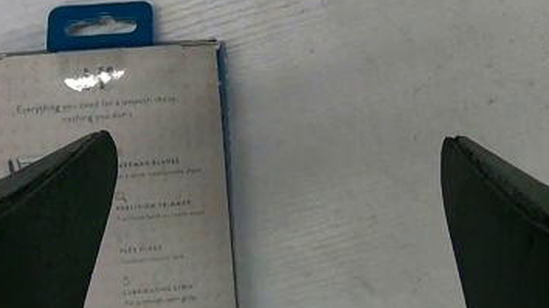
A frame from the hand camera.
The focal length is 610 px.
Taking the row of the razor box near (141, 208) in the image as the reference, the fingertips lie above it.
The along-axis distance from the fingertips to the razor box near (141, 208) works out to 0.05 metres.
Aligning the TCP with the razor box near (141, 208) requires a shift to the left.
